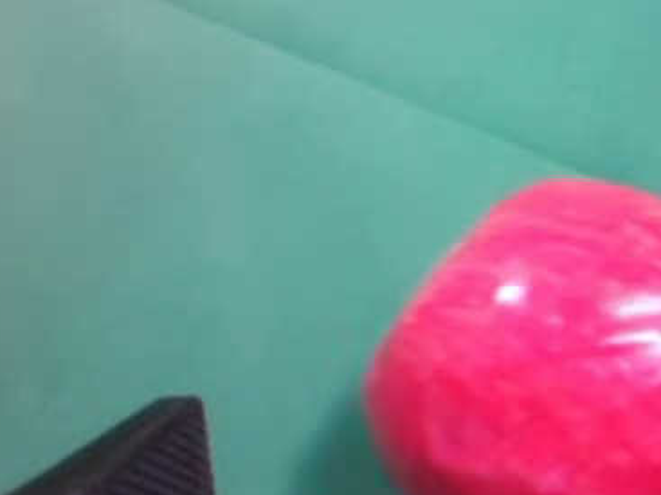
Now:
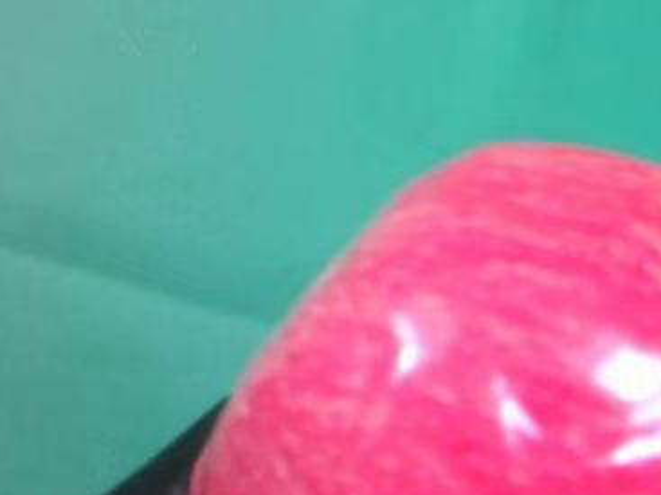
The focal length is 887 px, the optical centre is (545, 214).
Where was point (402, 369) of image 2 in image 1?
moved
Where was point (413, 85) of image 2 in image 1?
out of view
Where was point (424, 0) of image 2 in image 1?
out of view
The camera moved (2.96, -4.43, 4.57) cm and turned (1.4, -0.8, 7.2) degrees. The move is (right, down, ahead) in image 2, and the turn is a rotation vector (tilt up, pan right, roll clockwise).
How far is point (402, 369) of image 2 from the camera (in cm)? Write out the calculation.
In image 1: it moved, so can't triangulate
Depth by eye ≈ 7.4 cm
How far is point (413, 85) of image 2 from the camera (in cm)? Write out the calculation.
In image 1: out of view, so can't triangulate
Depth by eye ≈ 19.5 cm
